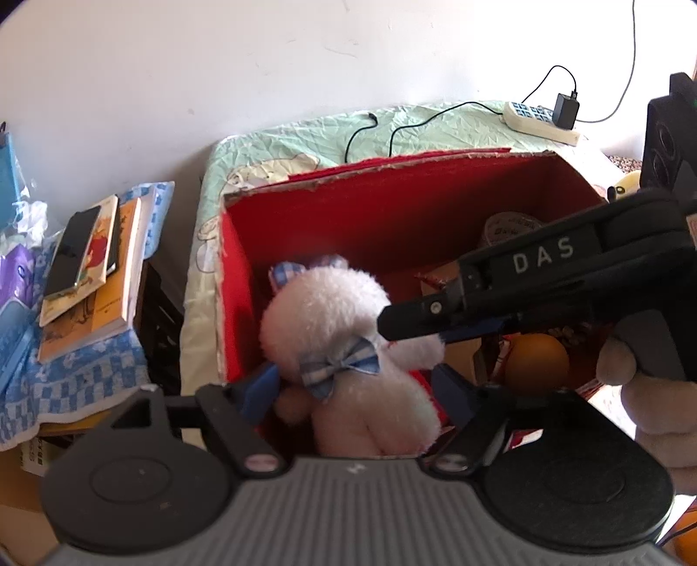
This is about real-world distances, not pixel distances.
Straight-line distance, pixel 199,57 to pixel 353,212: 17 inches.
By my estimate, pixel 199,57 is 15 inches from the camera.
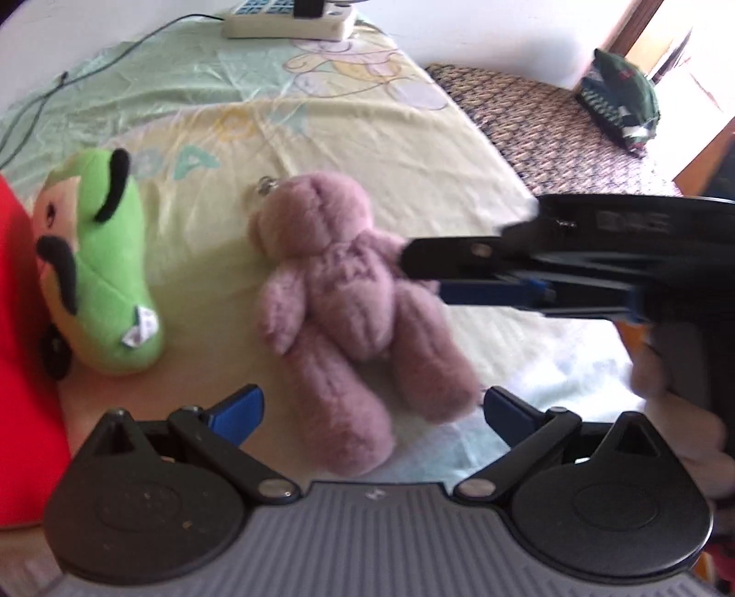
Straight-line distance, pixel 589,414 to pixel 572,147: 25 inches.
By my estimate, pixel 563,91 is 29 inches from the camera.
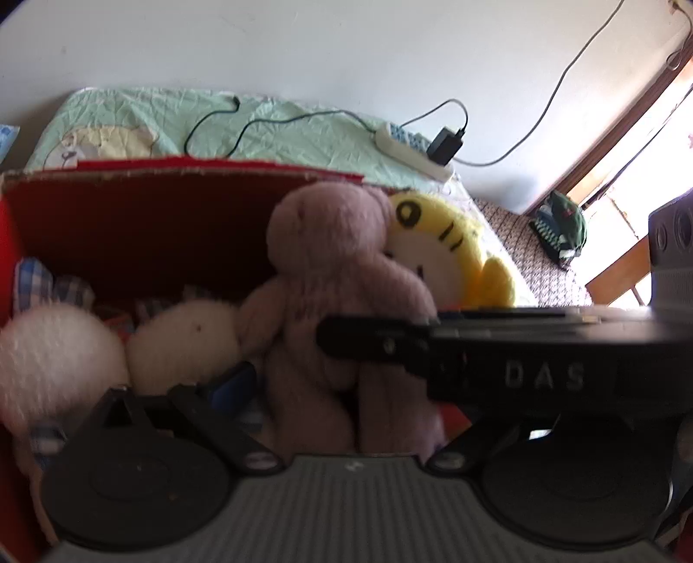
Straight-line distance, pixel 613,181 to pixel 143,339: 82 inches.
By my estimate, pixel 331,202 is 6 inches from the camera.
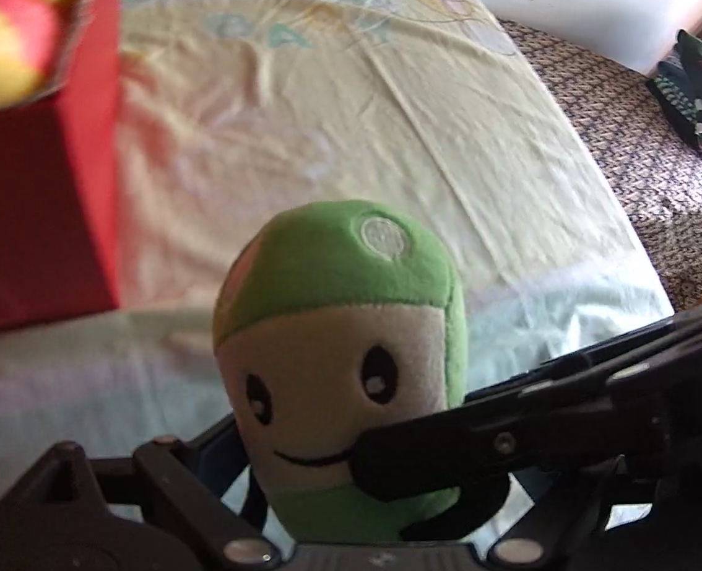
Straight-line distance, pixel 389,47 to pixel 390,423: 13 inches.
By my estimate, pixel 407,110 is 12 inches from the camera.
